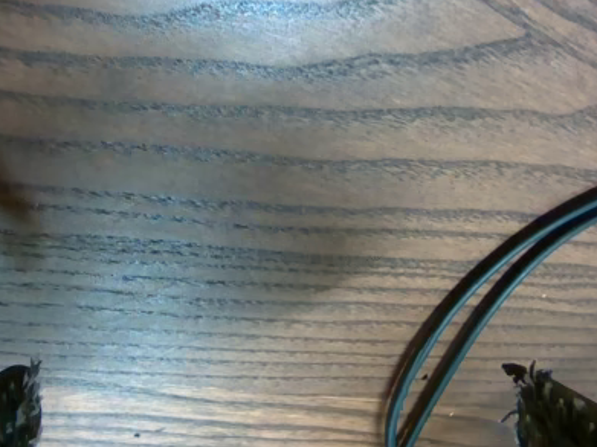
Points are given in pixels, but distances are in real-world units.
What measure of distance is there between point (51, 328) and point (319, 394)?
8.5 cm

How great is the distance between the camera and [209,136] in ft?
0.346

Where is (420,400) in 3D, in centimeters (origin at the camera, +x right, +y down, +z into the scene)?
(4.4, 6.4, 18.1)

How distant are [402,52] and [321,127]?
0.024m

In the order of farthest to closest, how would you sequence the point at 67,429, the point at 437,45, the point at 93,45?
the point at 67,429, the point at 437,45, the point at 93,45

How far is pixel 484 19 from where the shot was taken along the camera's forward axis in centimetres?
11.1

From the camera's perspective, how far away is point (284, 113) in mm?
108

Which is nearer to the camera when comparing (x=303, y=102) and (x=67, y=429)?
(x=303, y=102)

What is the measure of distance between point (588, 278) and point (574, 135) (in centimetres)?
6.2

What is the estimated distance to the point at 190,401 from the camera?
145 mm

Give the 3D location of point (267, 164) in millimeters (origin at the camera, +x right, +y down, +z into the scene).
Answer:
(-7, -14, 113)

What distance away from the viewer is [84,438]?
0.140m

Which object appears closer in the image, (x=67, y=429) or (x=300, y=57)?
(x=300, y=57)

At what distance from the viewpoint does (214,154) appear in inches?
4.25

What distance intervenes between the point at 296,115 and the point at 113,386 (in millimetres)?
88

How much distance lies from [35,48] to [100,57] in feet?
0.036

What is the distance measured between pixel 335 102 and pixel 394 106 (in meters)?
0.015

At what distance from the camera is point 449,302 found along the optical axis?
15.7 cm

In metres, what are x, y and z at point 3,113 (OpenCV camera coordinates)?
(-0.055, -0.021, 0.091)

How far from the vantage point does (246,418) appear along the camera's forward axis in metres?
0.156

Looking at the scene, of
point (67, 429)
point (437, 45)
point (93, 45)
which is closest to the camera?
point (93, 45)

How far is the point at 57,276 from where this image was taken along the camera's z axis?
0.111 m

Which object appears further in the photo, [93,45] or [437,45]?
[437,45]
